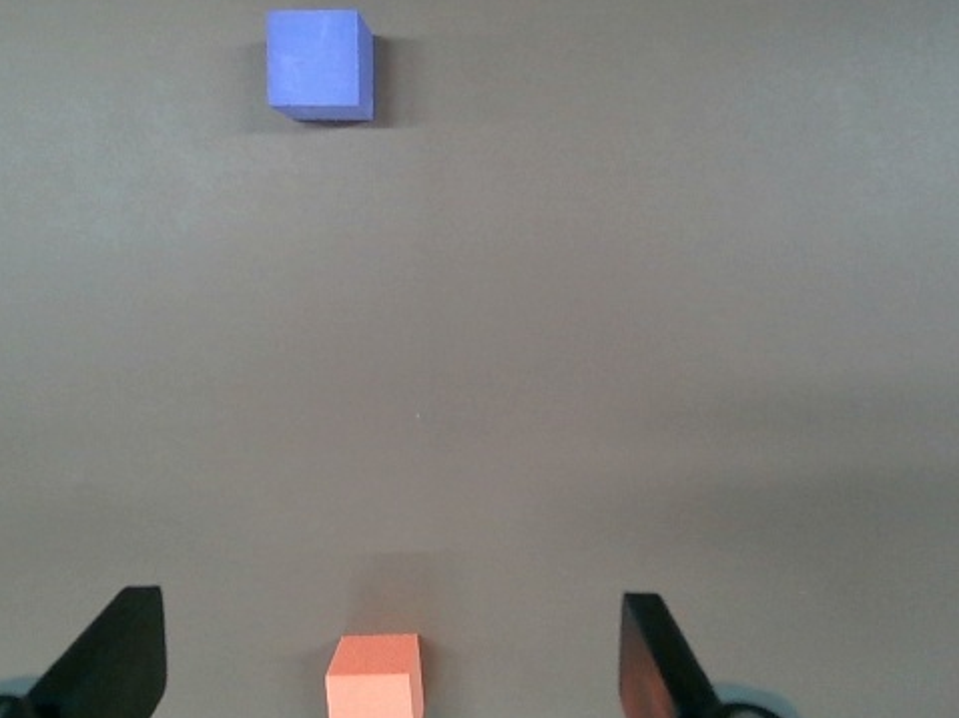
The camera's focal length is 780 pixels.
Q: Which side of the photo, top or bottom, should a crop start from so that the blue block @ column 317, row 49 disappears before the orange block @ column 376, row 670?
A: top
Q: If a vertical line through the gripper splits the frame and I delete the piece holding the blue block @ column 317, row 49, is it the left or right piece that gets deleted?
A: left
